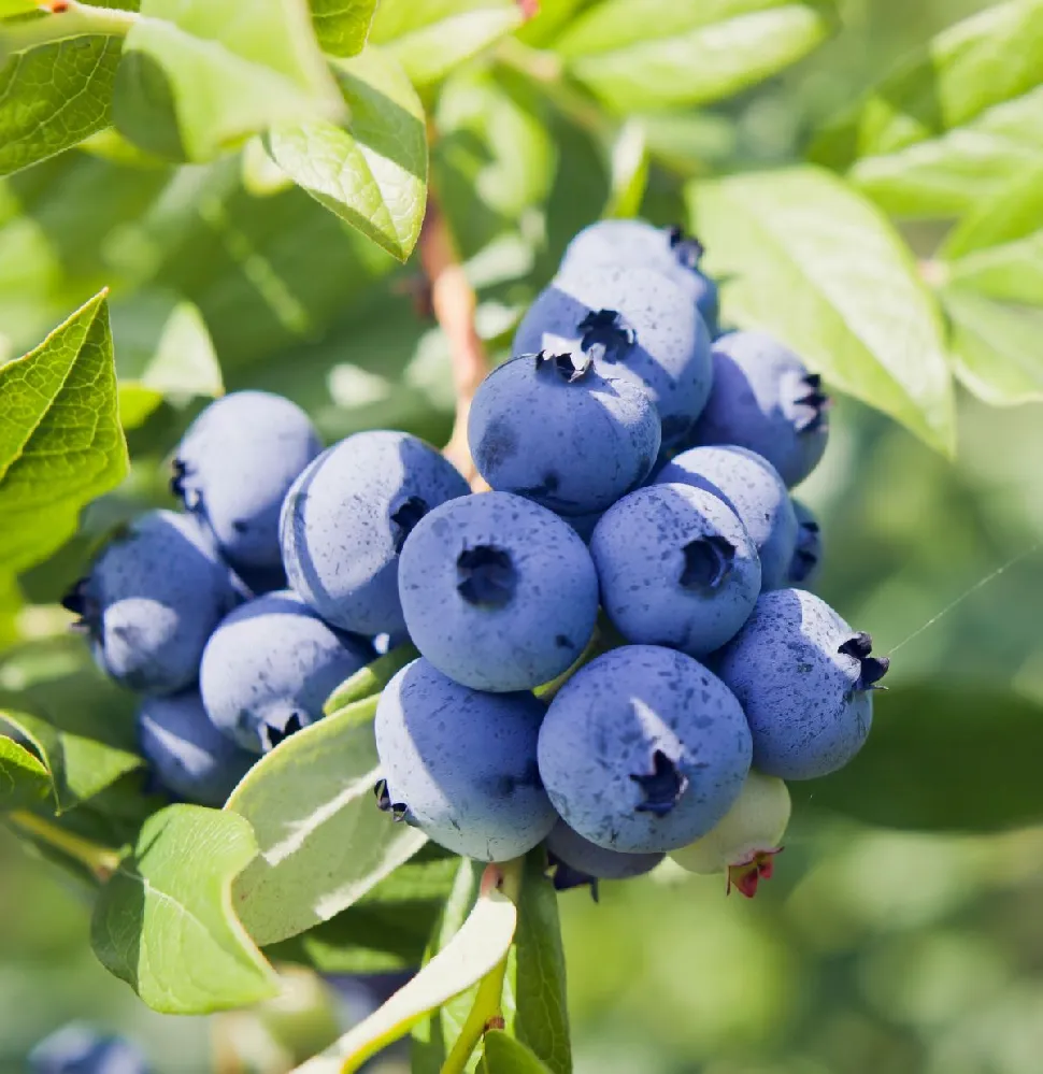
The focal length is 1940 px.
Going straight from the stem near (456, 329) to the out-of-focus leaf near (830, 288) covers 35 millimetres.
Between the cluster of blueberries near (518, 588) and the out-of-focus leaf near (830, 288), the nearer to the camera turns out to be the cluster of blueberries.
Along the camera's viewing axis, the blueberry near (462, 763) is 140 millimetres out.
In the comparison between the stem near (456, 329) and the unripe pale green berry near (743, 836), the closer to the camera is the unripe pale green berry.
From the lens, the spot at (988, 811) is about 188 millimetres away.
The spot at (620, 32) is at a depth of 199 millimetres.
